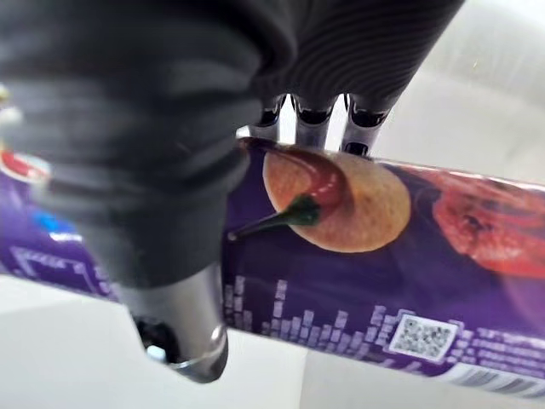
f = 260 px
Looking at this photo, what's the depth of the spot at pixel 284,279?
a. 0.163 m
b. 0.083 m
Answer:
b. 0.083 m
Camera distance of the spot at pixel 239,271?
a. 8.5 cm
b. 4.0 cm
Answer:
a. 8.5 cm
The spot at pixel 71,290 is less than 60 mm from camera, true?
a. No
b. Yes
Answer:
a. No
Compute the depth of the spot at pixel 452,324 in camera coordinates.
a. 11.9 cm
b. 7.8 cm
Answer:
b. 7.8 cm
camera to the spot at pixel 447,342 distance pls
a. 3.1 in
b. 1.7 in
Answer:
a. 3.1 in
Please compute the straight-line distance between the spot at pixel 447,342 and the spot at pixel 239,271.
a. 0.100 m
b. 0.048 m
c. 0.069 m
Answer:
c. 0.069 m
